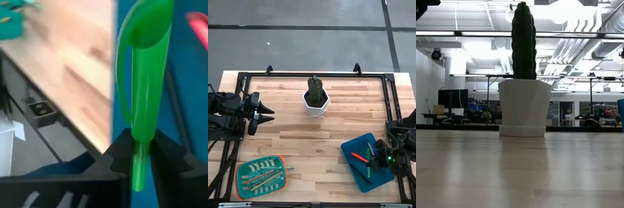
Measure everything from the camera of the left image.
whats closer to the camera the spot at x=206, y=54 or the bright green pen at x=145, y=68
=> The bright green pen at x=145, y=68
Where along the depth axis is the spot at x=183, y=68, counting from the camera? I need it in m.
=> Around 0.204 m
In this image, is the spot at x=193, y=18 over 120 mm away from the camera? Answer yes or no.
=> Yes
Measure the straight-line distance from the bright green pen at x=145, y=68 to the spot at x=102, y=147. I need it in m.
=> Around 0.276 m
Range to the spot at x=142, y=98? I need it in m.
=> Around 0.080 m
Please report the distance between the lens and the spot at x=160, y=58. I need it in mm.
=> Around 70 mm
